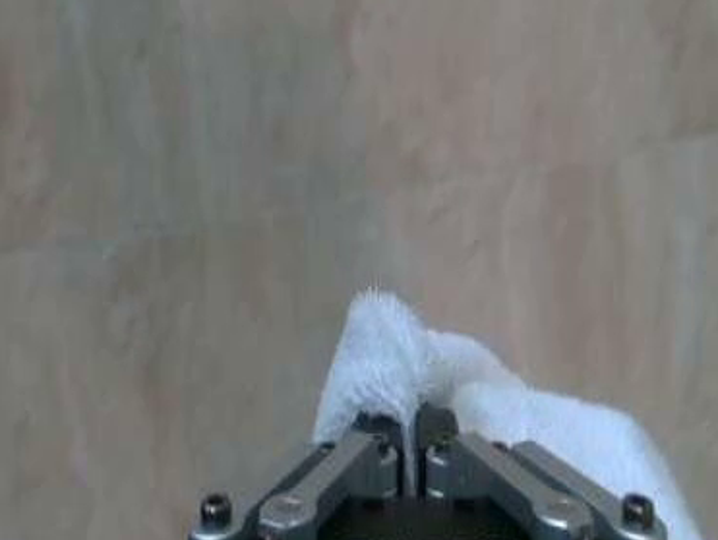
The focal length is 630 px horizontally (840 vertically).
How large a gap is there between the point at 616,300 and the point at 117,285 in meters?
0.243

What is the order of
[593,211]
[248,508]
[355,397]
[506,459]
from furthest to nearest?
[593,211], [355,397], [506,459], [248,508]

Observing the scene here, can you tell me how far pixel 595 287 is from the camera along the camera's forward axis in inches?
12.24

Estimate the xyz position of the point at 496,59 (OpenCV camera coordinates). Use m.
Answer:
(0.064, -0.074, 0.284)

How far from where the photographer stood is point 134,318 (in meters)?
0.292

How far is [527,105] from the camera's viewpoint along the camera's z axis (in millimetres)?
290

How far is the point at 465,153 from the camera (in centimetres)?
29.2

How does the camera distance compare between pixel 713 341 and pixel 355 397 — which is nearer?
pixel 355 397

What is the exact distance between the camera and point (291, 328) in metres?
0.300

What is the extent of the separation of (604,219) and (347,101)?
0.135 meters

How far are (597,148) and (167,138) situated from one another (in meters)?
0.202

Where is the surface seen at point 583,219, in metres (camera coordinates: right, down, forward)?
(0.111, -0.019, 0.304)

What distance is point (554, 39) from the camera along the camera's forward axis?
0.285m

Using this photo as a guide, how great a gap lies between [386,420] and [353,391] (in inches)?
0.52

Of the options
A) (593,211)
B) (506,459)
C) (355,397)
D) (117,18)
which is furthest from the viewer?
(593,211)

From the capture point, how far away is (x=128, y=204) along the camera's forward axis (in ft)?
0.924

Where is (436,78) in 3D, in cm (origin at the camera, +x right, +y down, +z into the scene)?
(3.6, -6.6, 28.4)

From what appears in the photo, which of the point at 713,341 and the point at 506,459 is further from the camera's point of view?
the point at 713,341

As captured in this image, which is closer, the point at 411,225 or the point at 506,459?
the point at 506,459

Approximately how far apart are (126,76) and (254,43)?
5.7 cm

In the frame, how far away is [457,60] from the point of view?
0.283 meters

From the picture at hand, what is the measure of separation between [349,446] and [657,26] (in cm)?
22.7

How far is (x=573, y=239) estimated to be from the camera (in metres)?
0.305
